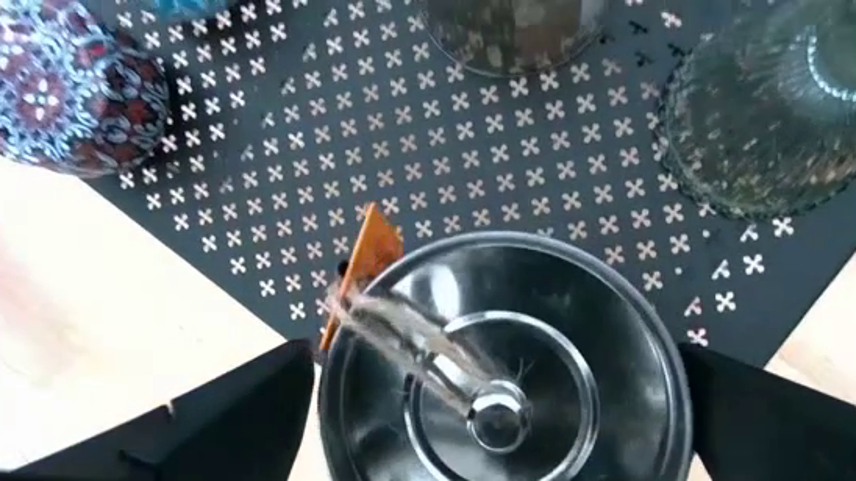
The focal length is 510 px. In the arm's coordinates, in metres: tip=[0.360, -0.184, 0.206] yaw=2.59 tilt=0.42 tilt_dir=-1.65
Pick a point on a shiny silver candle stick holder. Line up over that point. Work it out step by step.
Shiny silver candle stick holder: pixel (502, 414)
Going straight down, the gripper lands at: (500, 367)
Gap right in the picture ≈ 0.002 m
Gap up in the picture ≈ -0.007 m
Picture right, in the arm's axes = (cos(yaw), sin(yaw)) = (cos(2.59), sin(2.59)) = (-0.852, 0.524)
Picture up, in the arm's axes = (-sin(yaw), cos(yaw)) = (-0.524, -0.852)
Move = gap right · picture right + gap up · picture up = 0.002 · (-0.852, 0.524) + (-0.007) · (-0.524, -0.852) = (0.002, 0.007) m
Target = tip + move = (0.360, -0.184) + (0.002, 0.007) = (0.362, -0.177) m
Length of the move = √(0.002² + 0.007²) = 0.007 m
Lined up already (within 0.02 m)? 0.007 < 0.02, so yes
